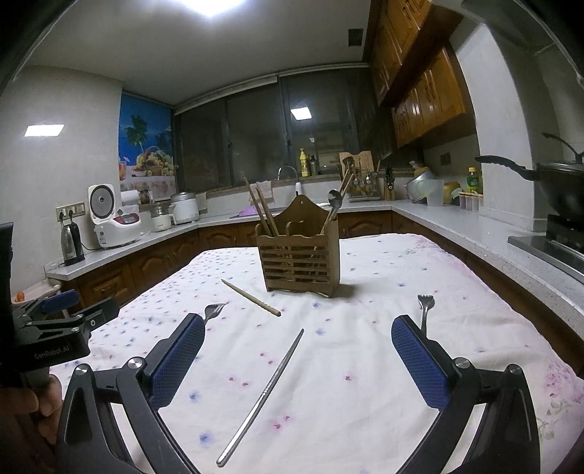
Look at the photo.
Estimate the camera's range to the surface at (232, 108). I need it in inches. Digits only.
80.8
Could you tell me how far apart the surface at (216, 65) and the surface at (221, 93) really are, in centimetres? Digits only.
47.6
